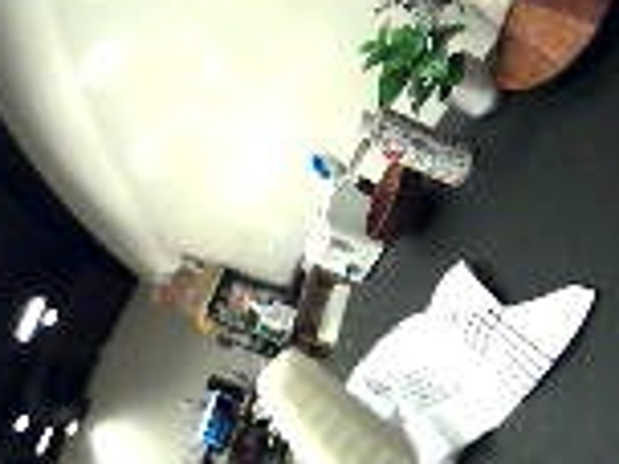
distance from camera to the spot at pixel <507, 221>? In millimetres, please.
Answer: Maybe 335 millimetres.
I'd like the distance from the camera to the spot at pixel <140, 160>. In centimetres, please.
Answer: Close to 157.8 centimetres.
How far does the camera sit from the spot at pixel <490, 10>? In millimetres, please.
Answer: Around 374 millimetres.
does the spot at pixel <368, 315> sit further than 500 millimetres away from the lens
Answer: yes
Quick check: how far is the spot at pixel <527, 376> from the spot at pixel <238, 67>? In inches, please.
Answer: Somewhere around 37.3 inches.
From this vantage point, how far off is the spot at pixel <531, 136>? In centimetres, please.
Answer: Its depth is about 32.0 centimetres.
